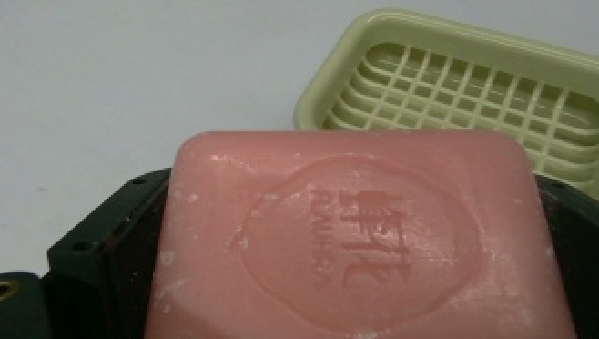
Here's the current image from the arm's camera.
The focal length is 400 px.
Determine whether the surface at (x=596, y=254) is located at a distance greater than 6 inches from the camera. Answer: No.
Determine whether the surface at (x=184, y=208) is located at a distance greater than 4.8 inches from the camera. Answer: No.
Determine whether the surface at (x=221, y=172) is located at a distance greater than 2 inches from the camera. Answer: Yes.
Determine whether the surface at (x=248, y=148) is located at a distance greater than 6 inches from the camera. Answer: No.
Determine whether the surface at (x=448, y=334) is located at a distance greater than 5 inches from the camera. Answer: No.
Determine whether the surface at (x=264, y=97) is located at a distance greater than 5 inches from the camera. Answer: Yes.
